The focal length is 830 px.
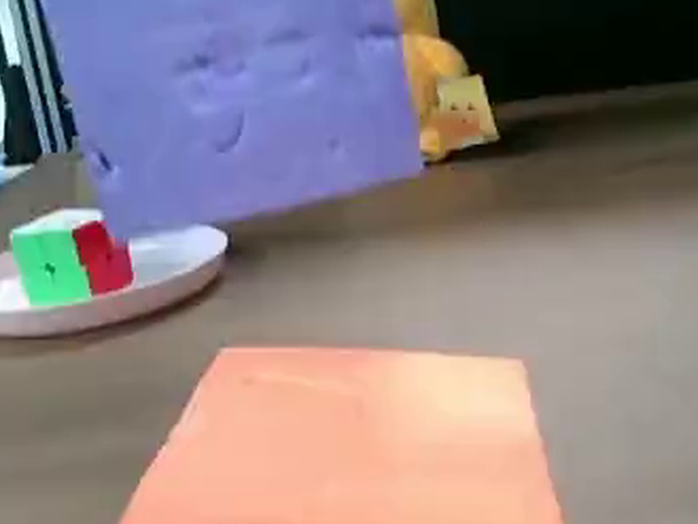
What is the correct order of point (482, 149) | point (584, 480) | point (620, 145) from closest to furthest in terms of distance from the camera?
point (584, 480) → point (620, 145) → point (482, 149)

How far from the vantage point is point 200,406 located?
0.142 metres

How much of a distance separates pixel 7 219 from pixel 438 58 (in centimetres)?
48.0

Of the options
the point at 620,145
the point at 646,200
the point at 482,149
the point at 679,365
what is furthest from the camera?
the point at 482,149

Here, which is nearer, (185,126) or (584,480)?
(185,126)

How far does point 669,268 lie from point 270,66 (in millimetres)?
349

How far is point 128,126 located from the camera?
0.587 ft

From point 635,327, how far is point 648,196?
269mm

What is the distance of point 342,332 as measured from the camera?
0.434 meters

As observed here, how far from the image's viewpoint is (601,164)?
765 millimetres

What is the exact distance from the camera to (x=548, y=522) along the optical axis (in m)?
0.107

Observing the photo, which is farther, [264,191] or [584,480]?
[584,480]

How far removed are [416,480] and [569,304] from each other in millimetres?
328

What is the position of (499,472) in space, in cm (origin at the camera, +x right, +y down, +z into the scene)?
(2.2, 3.1, 11.9)

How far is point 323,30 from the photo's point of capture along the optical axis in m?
0.184

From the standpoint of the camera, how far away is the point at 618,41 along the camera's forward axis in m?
1.344

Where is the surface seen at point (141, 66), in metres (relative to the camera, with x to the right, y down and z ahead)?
(-0.044, -0.042, 0.178)

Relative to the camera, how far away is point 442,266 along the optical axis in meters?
0.523

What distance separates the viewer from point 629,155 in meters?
0.795

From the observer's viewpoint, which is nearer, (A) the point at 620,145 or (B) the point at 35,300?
(B) the point at 35,300

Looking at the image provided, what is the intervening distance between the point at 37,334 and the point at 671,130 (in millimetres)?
708

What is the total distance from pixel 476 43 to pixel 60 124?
26.86 inches

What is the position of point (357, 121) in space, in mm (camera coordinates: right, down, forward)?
(2, -31, 184)
